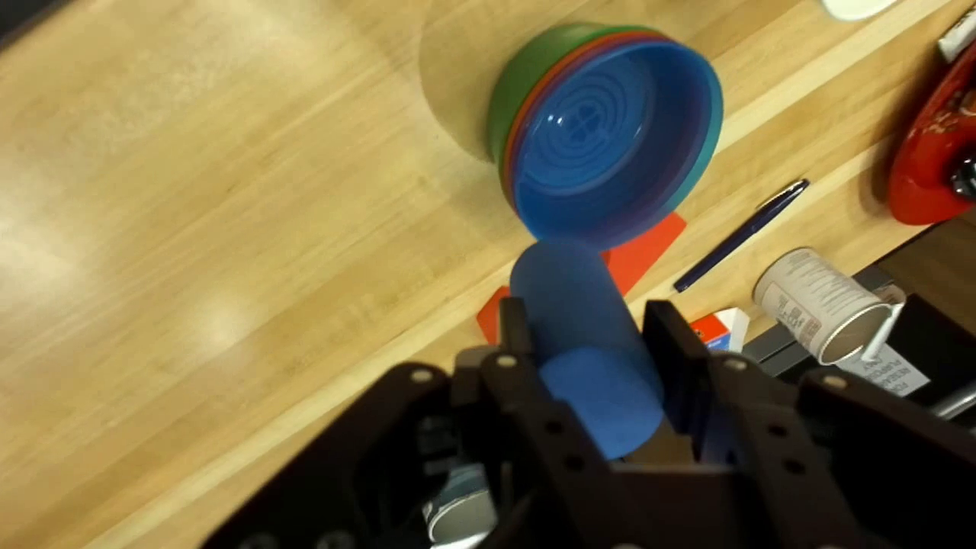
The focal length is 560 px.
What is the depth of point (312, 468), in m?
0.090
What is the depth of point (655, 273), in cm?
47.6
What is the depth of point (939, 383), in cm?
250.1
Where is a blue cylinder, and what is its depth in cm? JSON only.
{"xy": [584, 306], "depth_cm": 15.6}
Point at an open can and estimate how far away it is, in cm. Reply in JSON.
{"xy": [817, 306], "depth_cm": 51.4}
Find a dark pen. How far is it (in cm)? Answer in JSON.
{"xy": [742, 235], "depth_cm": 48.5}
